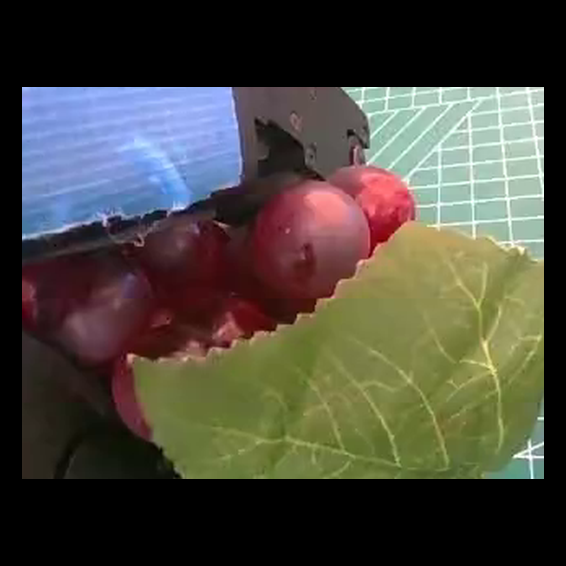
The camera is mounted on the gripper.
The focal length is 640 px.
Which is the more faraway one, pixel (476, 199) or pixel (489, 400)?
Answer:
It would be pixel (476, 199).
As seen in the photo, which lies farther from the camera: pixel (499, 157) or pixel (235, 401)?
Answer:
It would be pixel (499, 157).
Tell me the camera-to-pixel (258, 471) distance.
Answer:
86 mm or so.
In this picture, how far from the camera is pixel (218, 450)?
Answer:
Maybe 86 mm.
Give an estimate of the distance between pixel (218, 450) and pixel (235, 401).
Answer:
Somewhere around 7 mm.
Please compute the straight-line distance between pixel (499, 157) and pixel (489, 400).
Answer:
About 160 mm, straight-line.
